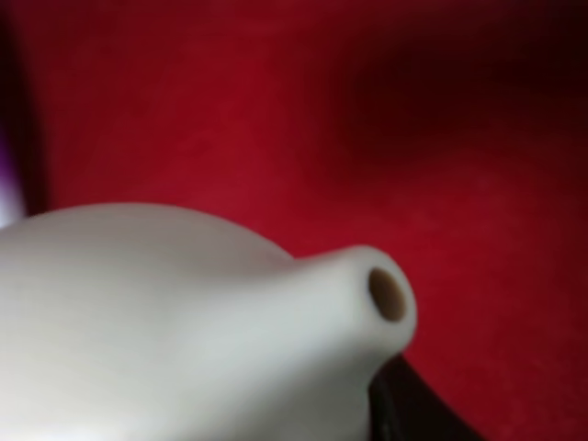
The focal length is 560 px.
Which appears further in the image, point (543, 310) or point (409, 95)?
point (543, 310)

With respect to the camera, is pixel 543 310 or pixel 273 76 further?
pixel 543 310

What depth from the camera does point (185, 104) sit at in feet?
0.930

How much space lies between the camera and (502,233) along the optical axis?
0.983 ft

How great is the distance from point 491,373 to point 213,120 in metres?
0.206

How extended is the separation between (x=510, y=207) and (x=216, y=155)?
15.7 centimetres

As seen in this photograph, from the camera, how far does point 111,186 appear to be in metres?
0.290

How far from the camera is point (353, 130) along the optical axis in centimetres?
28.8

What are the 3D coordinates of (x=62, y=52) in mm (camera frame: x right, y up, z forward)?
(-114, 81, 277)

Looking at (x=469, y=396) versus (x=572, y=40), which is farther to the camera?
(x=469, y=396)

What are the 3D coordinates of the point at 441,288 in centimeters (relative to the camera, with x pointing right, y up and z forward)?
(8.0, -3.9, 30.5)

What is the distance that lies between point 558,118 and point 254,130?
156 mm

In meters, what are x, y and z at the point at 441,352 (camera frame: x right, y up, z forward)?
(0.082, -0.074, 0.311)

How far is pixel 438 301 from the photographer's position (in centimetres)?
30.6

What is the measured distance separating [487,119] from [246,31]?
0.130m

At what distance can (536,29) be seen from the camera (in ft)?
0.918

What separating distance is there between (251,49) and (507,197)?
0.153 metres

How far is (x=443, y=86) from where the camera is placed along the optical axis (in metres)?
0.284

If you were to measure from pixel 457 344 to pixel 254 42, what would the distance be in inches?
7.66

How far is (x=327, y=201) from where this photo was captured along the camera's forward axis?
295 mm

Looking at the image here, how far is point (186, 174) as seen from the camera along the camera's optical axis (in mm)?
290
